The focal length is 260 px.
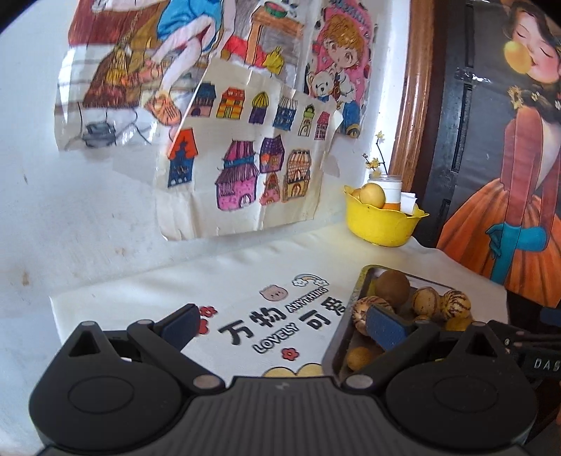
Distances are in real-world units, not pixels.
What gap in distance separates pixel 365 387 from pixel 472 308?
47.1cm

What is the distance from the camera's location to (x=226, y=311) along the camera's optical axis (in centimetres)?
30.5

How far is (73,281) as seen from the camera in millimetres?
260

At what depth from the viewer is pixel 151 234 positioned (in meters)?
0.333

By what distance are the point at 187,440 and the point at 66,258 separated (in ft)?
1.082

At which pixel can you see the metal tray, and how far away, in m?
(365, 277), 0.413 m

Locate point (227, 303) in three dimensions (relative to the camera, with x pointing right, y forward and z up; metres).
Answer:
(-0.070, 0.320, -0.076)

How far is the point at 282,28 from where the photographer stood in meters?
0.330

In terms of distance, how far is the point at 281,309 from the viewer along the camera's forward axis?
1.080 feet

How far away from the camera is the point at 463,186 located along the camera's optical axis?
71.6 centimetres

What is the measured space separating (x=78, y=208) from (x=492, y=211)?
1.053 metres

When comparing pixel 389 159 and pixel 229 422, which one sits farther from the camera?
pixel 389 159

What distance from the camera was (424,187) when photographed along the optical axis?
2.651 feet

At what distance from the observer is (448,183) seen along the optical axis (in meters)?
0.749

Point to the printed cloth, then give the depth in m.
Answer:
(245, 281), 0.375 m

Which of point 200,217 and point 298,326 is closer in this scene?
point 298,326

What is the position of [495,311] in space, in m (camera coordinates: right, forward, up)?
(0.428, 0.378, -0.136)

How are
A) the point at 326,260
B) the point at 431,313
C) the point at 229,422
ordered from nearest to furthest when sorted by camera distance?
1. the point at 229,422
2. the point at 431,313
3. the point at 326,260

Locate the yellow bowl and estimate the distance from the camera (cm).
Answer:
(382, 225), 53.9 cm

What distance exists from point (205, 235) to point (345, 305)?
0.750 ft
